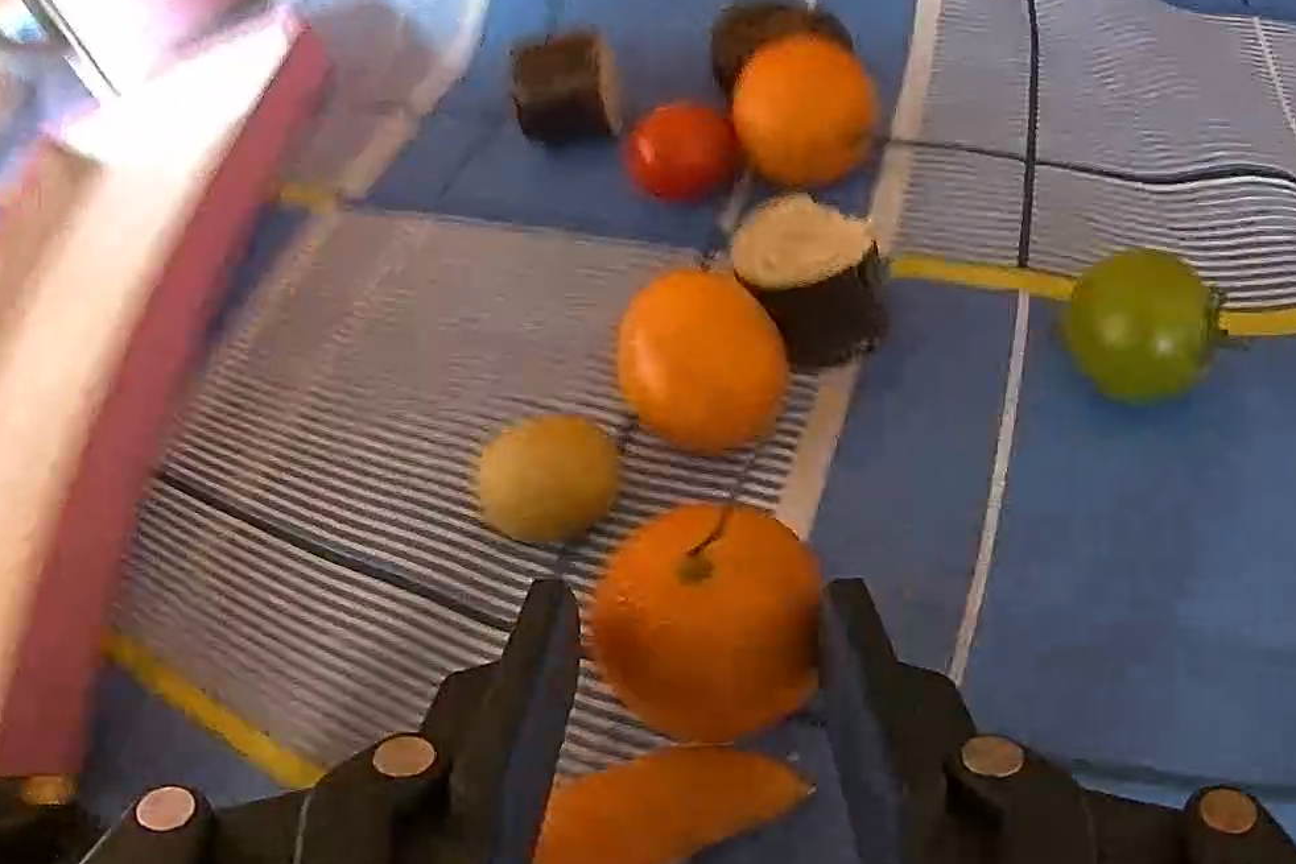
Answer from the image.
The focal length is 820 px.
Q: To decrease the gap between the green fruit near (1142, 318) and the yellowish round fruit near (548, 474) by moving only the green fruit near (1142, 318), do I sweep it left or right in the image?
A: left
Q: Suppose the picture is drawn on a screen starting at its top row. Which shows up first, the yellowish round fruit near (548, 474) or the green fruit near (1142, 318)?
A: the green fruit
Q: Trading the positions of the yellowish round fruit near (548, 474) and the green fruit near (1142, 318), which of them, the green fruit near (1142, 318) or the yellowish round fruit near (548, 474), moves to the left?
A: the green fruit
